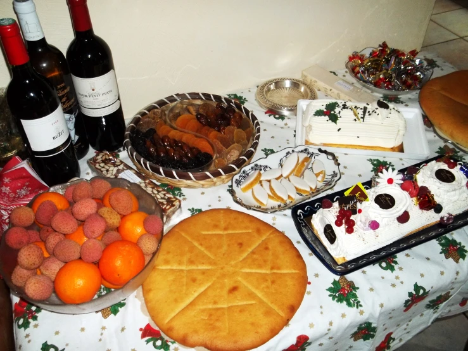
Question: Does the white frosted cake near (354, 125) fall at a range of less than 2.8 m from the camera? (Y/N)
Answer: Y.

Question: Find the distance between the bowl of wrapped candy near (389, 70) and the ceramic serving platter near (409, 139). Measure in metres. Answer in a sentence.
Answer: The actual distance between the bowl of wrapped candy near (389, 70) and the ceramic serving platter near (409, 139) is close to 0.245 m.

Question: The bowl of wrapped candy near (389, 70) and the spot at (11, 48): which is further from the camera? Answer in a sentence.
Answer: In this photo, of the bowl of wrapped candy near (389, 70) and the spot at (11, 48), the more distant one is the bowl of wrapped candy near (389, 70).

Question: Between the ceramic serving platter near (409, 139) and the round bread roll near (225, 281), which is further from where the shot was taken? Answer in a sentence.
Answer: Of the round bread roll near (225, 281) and the ceramic serving platter near (409, 139), the more distant from the viewpoint is the ceramic serving platter.

Question: What depth does the camera see the blue patterned platter near (278, 163) at (metres)? Answer in a sentence.
Answer: The depth at the blue patterned platter near (278, 163) is 1.134 m.

